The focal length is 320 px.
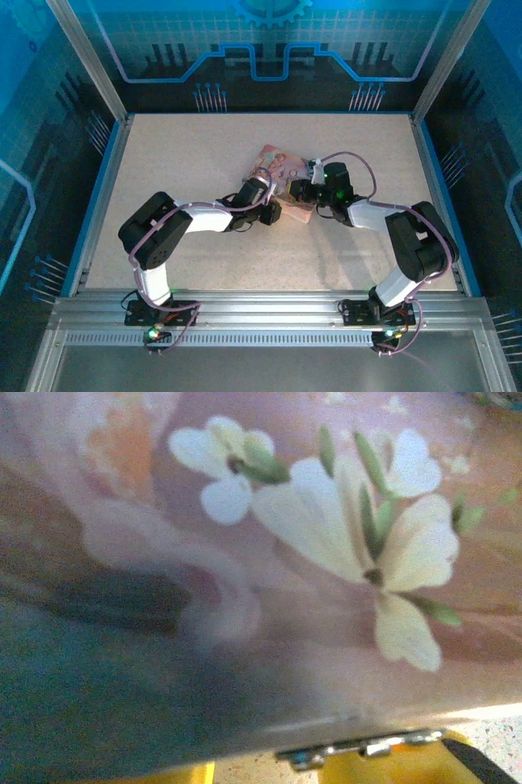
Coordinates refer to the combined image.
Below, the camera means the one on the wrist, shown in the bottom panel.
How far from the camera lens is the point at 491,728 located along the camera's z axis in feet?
0.445

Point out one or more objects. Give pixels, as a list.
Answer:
- silvery metal strip (363, 747)

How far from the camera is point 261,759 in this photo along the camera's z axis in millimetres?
107
